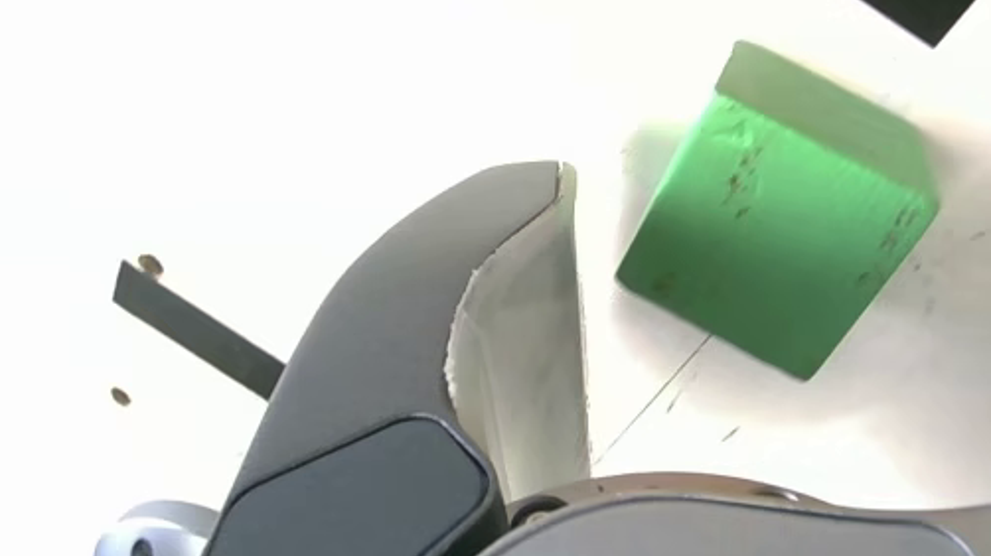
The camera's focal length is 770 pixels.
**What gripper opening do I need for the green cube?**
Around 1.5 inches, I'd say.

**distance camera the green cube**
That's 4.8 inches.

